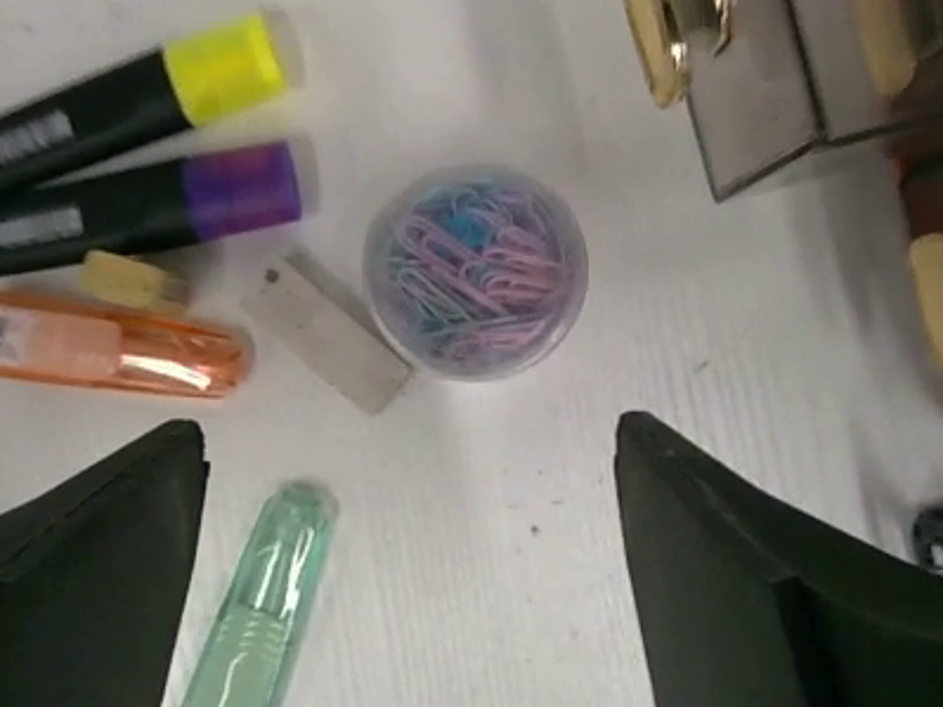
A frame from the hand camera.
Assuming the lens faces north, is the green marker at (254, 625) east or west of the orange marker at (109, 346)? east
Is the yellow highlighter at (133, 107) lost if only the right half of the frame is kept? yes
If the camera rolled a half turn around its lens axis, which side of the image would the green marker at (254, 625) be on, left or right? right
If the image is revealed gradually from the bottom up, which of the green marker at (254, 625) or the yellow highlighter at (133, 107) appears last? the yellow highlighter
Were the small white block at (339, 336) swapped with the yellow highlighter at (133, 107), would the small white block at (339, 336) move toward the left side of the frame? yes
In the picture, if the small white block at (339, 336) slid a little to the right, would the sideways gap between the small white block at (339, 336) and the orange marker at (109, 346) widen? yes
